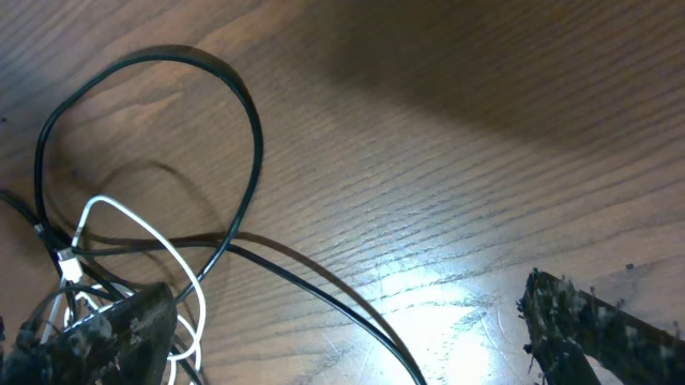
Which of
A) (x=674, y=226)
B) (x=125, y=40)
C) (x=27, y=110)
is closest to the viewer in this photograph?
(x=674, y=226)

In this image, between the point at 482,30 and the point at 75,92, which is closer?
the point at 482,30

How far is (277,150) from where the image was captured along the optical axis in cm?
20.0

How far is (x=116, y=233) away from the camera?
0.24 m

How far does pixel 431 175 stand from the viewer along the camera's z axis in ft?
0.59

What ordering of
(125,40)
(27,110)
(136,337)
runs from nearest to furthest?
1. (136,337)
2. (125,40)
3. (27,110)

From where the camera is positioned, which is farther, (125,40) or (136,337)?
(125,40)

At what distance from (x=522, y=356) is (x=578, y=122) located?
122mm

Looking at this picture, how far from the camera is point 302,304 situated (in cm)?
21.2

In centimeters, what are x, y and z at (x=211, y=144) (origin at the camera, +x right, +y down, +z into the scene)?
(-7.8, -2.8, 21.1)

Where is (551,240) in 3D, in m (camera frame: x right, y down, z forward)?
(0.104, 0.024, 0.169)

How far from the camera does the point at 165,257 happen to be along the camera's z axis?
0.768 ft

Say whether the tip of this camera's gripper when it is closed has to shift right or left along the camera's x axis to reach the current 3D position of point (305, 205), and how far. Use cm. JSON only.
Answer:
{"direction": "left", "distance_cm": 1.9}

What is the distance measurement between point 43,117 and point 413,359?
0.30 meters

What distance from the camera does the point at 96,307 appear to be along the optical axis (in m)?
0.26

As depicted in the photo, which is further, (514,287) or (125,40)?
(125,40)

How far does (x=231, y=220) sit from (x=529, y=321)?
172 mm

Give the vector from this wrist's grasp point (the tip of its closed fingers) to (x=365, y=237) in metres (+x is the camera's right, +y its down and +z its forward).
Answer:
(0.015, -0.009, 0.099)

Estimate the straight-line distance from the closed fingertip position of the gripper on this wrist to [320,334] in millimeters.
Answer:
129

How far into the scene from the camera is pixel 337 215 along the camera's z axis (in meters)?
0.20

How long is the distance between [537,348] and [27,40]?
1.097 ft

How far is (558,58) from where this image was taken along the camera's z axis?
15.6cm

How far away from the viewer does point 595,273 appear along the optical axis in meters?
0.17

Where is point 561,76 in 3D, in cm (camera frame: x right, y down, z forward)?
(10.1, -5.2, 15.7)

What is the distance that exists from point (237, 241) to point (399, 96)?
0.426 ft

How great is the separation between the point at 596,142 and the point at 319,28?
145 mm

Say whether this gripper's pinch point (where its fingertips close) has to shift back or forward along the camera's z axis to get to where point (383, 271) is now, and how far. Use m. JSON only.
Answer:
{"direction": "forward", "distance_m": 0.100}
